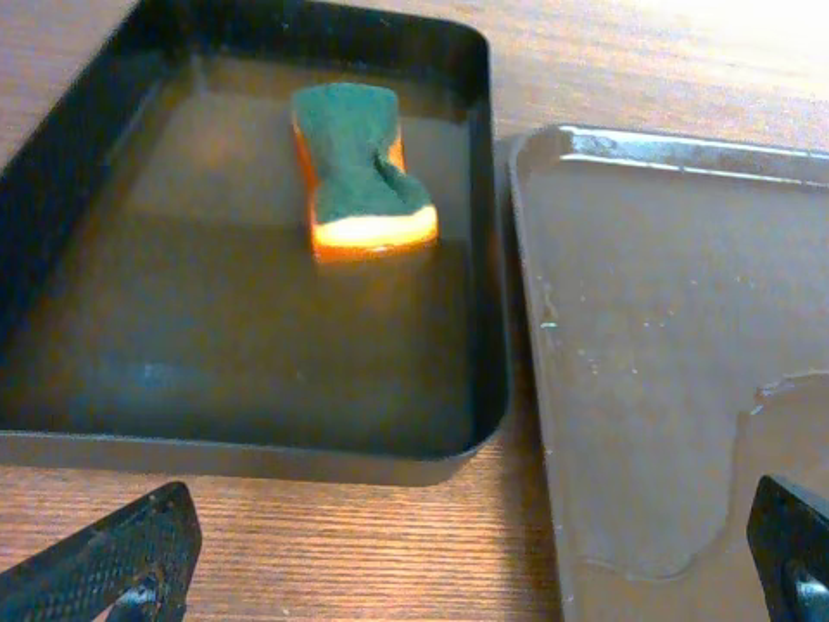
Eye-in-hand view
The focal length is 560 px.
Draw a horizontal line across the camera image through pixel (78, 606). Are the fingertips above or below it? above
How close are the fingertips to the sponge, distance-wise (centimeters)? around 17.4 centimeters
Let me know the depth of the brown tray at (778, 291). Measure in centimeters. around 29.2 centimeters
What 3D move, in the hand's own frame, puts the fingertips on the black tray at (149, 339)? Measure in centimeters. left 12.7 centimeters, down 3.2 centimeters, forward 11.8 centimeters
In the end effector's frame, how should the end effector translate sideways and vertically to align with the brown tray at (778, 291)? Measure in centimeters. right 15.8 centimeters, down 4.6 centimeters
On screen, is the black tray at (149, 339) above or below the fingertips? above
